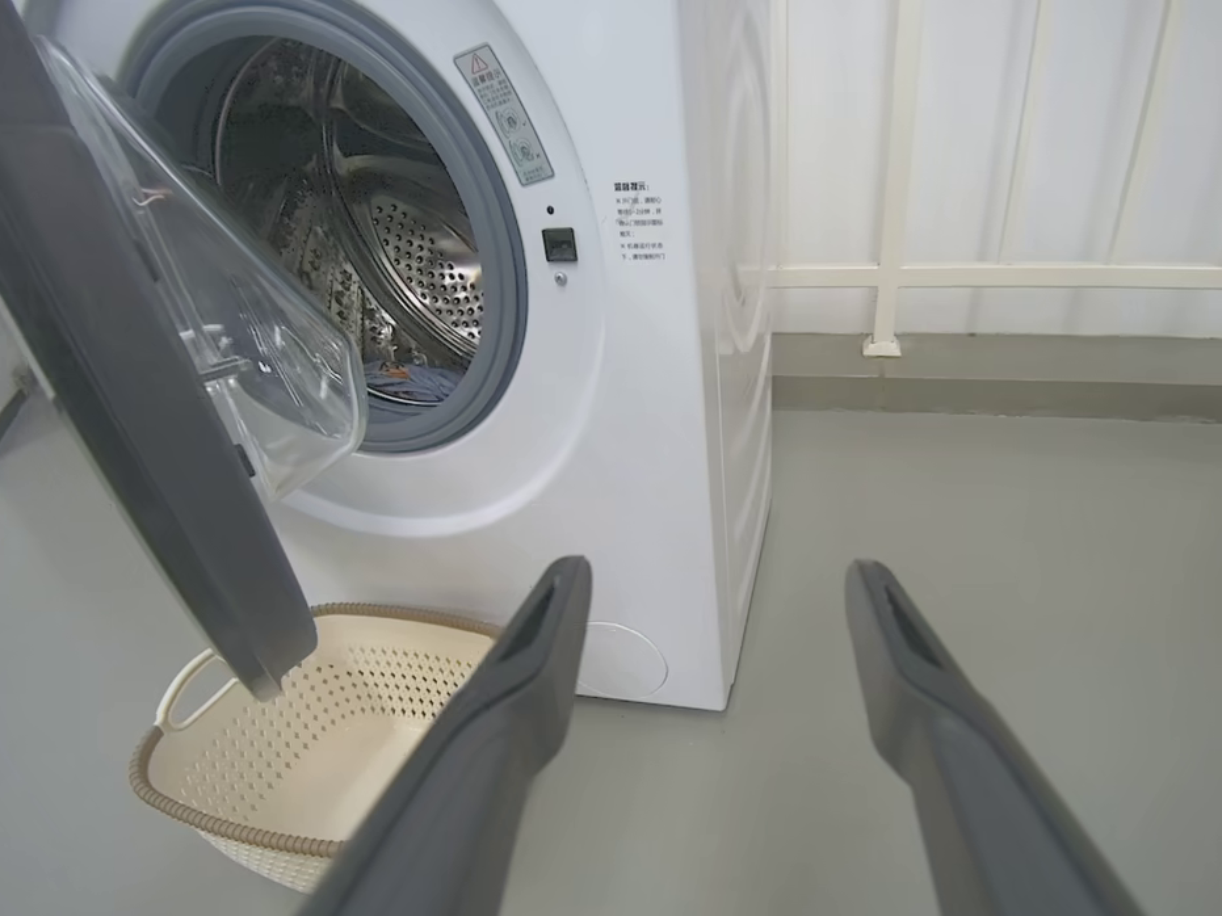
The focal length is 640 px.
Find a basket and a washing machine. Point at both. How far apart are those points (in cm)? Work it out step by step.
Basket: pixel (271, 772), depth ≈ 56.4 cm
Washing machine: pixel (486, 159), depth ≈ 39.2 cm
Difference across the image ≈ 52.7 cm
Depth difference = 56.4 - 39.2 = 17.2 cm
Total distance = √(difference across the image² + depth difference²) = √(52.7² + 17.2²) = 55.4 cm
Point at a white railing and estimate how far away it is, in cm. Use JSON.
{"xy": [889, 277], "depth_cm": 108.5}
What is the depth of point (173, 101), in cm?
41.3
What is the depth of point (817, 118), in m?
1.023
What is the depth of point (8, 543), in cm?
98.6
